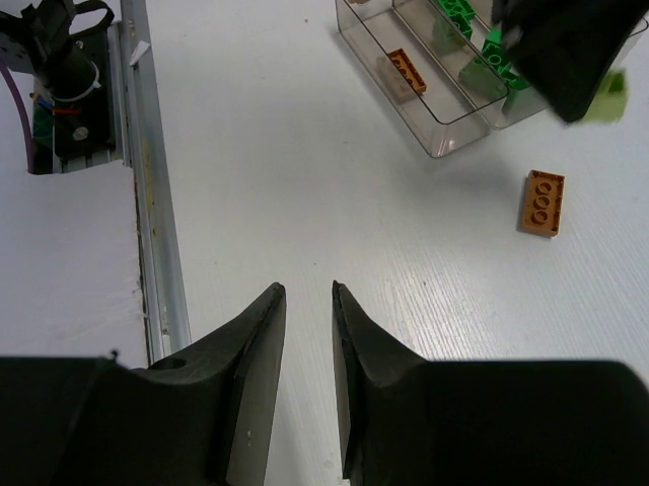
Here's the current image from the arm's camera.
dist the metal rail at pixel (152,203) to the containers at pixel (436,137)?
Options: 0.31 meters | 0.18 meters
0.31 meters
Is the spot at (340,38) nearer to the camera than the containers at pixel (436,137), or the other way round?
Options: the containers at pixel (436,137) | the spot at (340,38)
the containers at pixel (436,137)
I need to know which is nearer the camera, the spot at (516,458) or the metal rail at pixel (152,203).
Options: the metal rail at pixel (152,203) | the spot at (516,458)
the spot at (516,458)
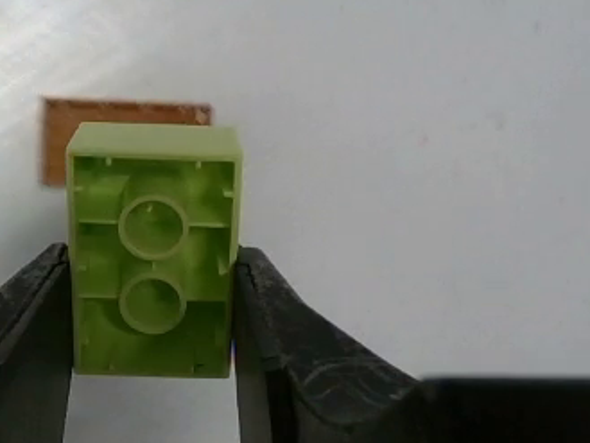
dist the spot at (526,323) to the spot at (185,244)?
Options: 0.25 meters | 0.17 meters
0.25 meters
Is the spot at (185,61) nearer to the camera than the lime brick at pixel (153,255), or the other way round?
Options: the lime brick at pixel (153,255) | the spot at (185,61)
the lime brick at pixel (153,255)
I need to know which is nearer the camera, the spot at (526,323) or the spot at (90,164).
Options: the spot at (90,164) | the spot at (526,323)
the spot at (90,164)
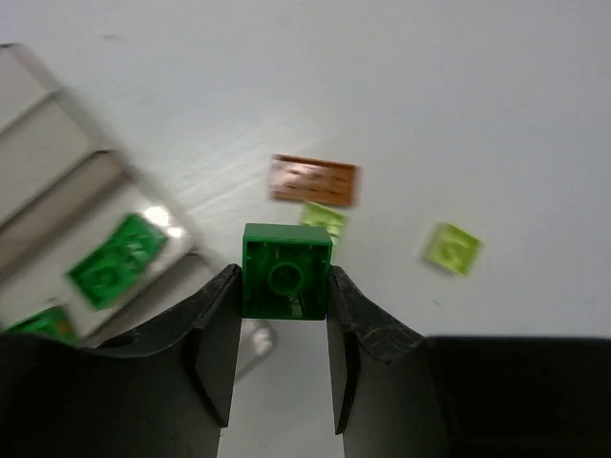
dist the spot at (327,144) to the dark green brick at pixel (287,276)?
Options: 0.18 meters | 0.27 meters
0.18 meters
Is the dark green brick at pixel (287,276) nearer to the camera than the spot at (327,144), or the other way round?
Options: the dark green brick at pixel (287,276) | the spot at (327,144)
the dark green brick at pixel (287,276)
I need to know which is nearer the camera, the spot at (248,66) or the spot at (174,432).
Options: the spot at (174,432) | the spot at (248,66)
the spot at (174,432)
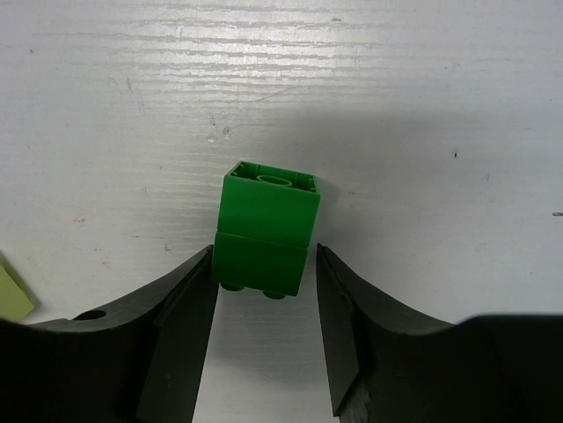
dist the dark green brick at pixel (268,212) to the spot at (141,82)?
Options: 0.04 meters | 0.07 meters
0.07 meters
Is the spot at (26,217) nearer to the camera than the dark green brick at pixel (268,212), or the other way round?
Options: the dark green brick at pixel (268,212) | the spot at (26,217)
the dark green brick at pixel (268,212)
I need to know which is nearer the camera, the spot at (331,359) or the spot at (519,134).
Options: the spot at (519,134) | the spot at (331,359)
the spot at (331,359)
